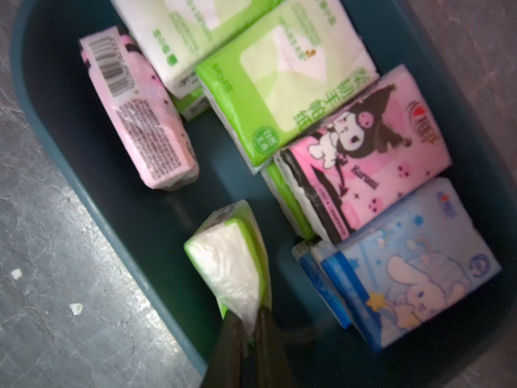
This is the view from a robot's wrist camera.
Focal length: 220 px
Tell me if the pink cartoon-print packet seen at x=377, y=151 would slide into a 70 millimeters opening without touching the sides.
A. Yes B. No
A. Yes
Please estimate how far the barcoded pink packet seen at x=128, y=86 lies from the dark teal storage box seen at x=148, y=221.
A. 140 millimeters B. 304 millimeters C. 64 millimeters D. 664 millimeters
C. 64 millimeters
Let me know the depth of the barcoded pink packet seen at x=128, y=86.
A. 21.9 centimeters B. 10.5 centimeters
B. 10.5 centimeters
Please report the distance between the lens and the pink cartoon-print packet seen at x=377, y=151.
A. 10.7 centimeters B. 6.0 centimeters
A. 10.7 centimeters
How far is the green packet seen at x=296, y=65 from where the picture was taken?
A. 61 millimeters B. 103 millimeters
B. 103 millimeters
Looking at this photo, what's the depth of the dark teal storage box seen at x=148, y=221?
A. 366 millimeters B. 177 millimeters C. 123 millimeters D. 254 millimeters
C. 123 millimeters
